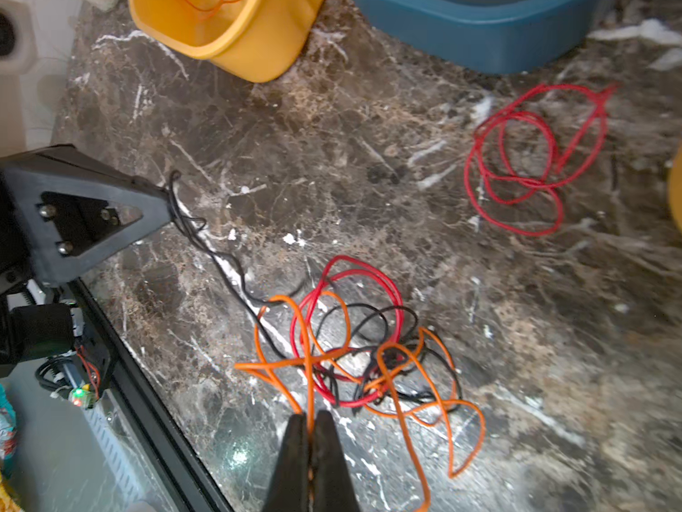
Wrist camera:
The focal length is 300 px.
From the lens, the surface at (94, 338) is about 35.1cm away.
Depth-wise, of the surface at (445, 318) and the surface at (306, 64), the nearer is the surface at (445, 318).
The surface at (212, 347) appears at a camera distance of 27.2cm.
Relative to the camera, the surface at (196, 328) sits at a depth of 28.3cm.
